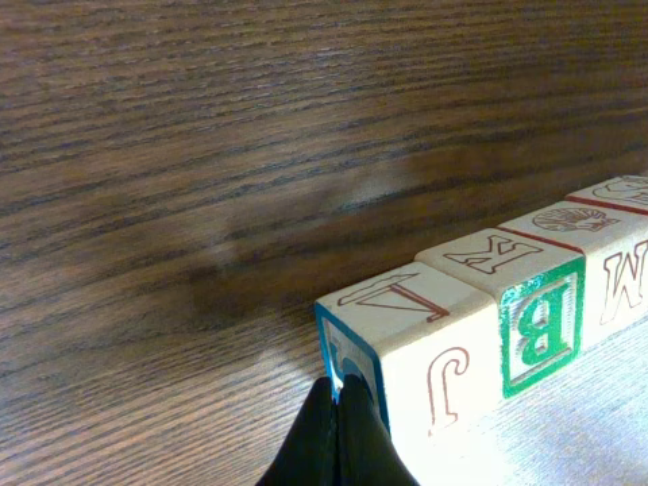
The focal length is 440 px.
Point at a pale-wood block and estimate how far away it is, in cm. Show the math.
Pixel: (608, 234)
Edges: (562, 202), (639, 315)
Apparent size = √((639 - 562)² + (315 - 202)²) = 137 px
True size ≈ 3.8 cm
Distance = focal length × true size / apparent size = 440 × 3.8 / 137 = 12.2 cm
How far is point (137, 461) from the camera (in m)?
0.096
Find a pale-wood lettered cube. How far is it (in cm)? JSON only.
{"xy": [531, 272], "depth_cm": 10.1}
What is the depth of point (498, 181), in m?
0.128
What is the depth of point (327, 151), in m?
0.100
